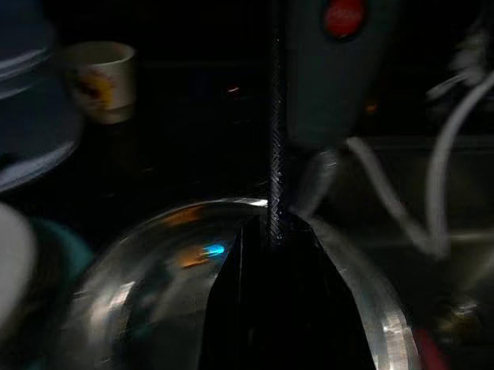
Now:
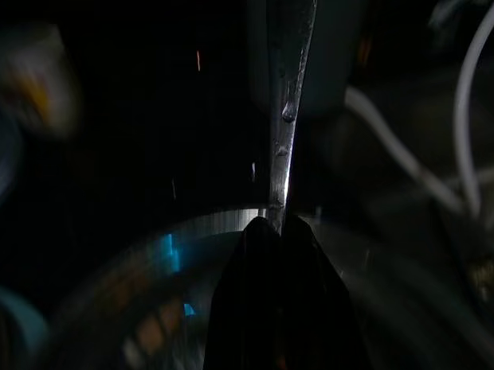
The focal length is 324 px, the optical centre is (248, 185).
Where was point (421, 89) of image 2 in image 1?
[414, 149]
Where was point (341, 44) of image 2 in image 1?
[349, 100]
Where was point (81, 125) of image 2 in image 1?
[130, 123]
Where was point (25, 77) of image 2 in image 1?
[100, 79]
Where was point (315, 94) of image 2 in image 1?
[323, 135]
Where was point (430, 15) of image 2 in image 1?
[430, 91]
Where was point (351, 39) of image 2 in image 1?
[358, 98]
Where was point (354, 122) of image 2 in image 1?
[353, 164]
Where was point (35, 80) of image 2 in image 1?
[107, 83]
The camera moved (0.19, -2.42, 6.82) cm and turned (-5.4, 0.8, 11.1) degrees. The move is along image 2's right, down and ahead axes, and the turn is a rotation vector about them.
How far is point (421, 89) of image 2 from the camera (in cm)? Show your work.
Same point in image 1: (414, 149)
Lens distortion: small
Without the rotation = (414, 149) rotated by (5.4, -0.8, -11.1) degrees = (398, 87)
Disparity in x = 398 - 421 = -23 px
Pixels from centre = 398 - 248 = 150 px
Depth = (focal length · move right - pixels from centre · move ahead) / disparity = (324 · 0.19 - 150 · 6.82) / (-23) = (61.56 - 1023) / (-23) = -961.44 / (-23) = 41.8 cm
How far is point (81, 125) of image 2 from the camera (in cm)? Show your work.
Same point in image 1: (130, 123)
Lens distortion: small
Without the rotation = (130, 123) rotated by (5.4, -0.8, -11.1) degrees = (110, 116)
Disparity in x = 110 - 81 = 29 px
Pixels from centre = 110 - 248 = -138 px
Depth = (focal length · move right - pixels from centre · move ahead) / disparity = (324 · 0.19 - (-138) · 6.82) / 29 = (61.56 - (-941.16)) / 29 = 1002.72 / 29 = 34.6 cm
